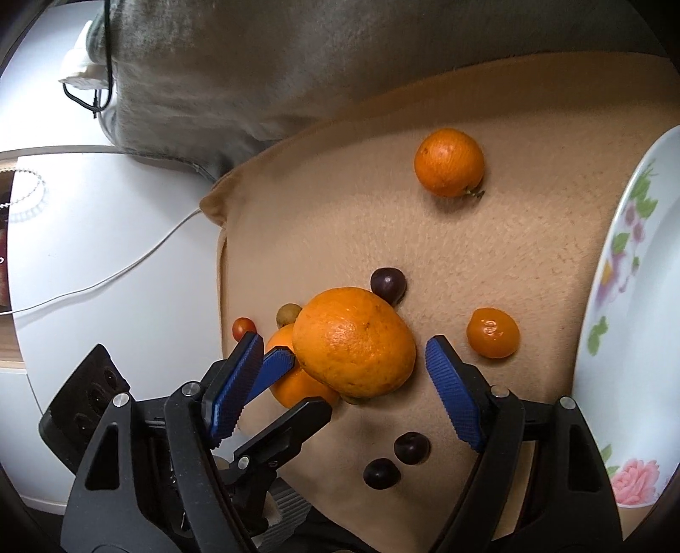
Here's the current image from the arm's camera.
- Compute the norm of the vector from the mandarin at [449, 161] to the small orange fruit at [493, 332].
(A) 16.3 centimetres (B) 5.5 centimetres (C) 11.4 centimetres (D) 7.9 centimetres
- D
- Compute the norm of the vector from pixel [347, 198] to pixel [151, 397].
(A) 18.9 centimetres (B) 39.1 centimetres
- B
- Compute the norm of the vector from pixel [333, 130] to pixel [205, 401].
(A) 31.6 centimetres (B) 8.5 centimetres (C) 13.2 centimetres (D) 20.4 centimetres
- D
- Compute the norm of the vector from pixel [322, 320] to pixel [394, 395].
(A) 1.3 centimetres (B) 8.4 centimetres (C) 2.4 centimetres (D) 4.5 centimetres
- B
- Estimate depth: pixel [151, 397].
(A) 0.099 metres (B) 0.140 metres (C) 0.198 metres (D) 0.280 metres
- D
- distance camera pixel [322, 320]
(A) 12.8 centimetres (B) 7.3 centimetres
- A
